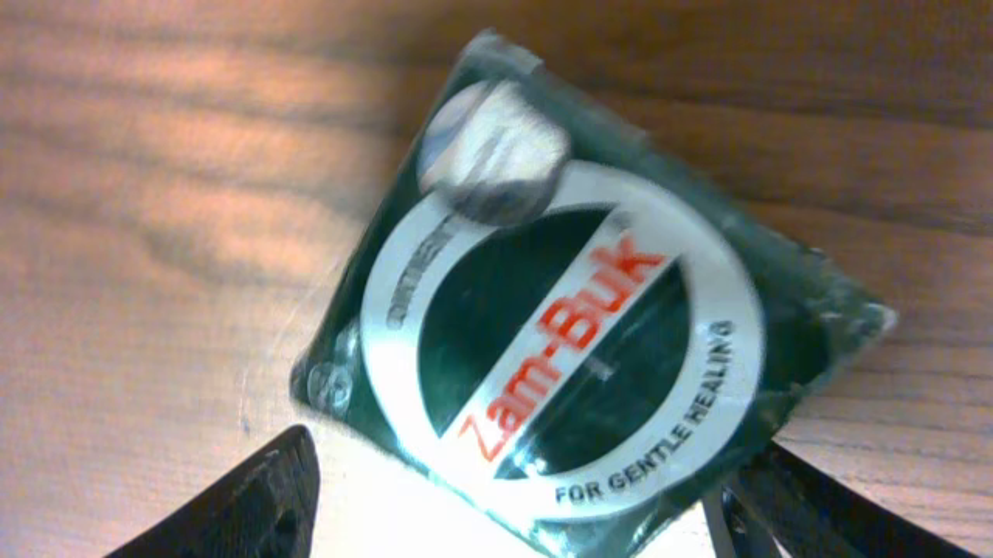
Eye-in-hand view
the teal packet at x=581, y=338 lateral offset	right: 0.012 metres
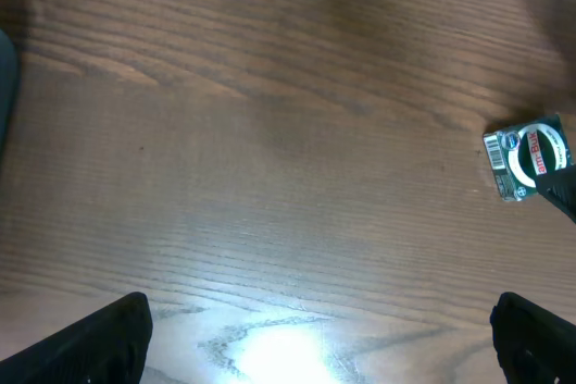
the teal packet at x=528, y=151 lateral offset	right: 0.182 metres
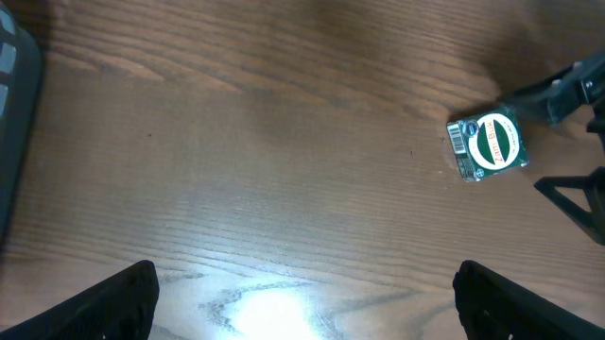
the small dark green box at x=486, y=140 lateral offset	right: 0.182 metres
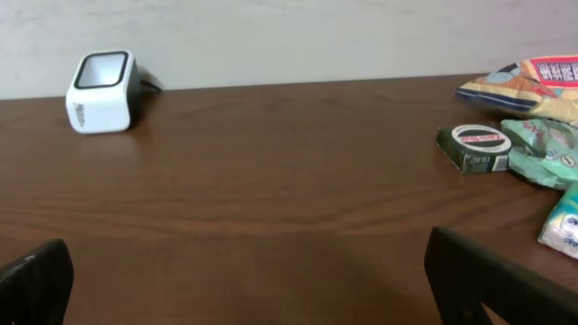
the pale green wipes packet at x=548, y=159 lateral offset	right: 0.299 metres
